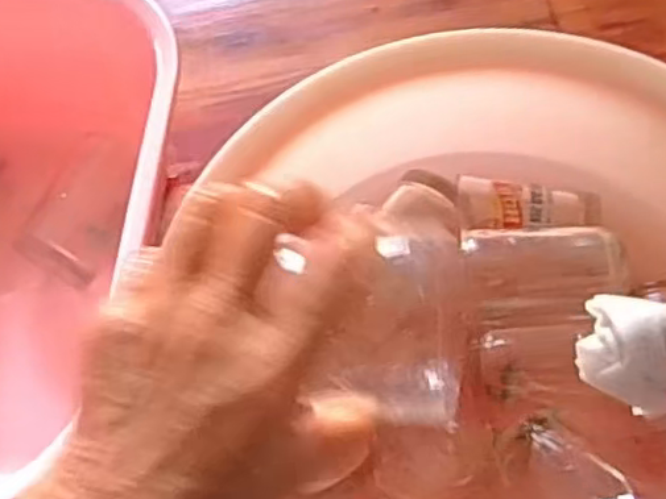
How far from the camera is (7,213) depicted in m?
0.56

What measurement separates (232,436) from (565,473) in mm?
223

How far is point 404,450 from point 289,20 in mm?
323

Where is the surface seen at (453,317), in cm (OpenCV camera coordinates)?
(6.6, 3.8, 45.8)

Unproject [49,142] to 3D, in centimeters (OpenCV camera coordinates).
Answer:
(-19.1, -7.2, 56.6)

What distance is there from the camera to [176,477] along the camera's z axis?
240 millimetres

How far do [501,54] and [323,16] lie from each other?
195mm

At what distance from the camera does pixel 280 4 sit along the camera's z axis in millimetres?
602

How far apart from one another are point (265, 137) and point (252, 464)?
0.21 metres

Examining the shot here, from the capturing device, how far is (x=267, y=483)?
0.26 m

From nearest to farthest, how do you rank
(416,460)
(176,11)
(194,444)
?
(194,444) < (416,460) < (176,11)

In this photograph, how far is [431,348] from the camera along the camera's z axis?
0.46 m

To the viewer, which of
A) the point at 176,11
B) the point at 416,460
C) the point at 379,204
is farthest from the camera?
the point at 176,11

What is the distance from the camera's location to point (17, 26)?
52.6 centimetres

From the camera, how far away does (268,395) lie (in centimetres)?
24.3

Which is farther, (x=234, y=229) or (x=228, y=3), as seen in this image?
(x=228, y=3)

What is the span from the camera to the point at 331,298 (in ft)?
0.82

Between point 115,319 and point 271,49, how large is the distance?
1.204ft

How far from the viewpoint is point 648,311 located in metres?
0.32

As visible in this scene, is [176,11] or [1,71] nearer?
[1,71]

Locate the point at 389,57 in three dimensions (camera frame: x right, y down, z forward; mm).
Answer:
(30, -100, 435)

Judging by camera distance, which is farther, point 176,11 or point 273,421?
point 176,11

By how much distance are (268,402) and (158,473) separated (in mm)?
37
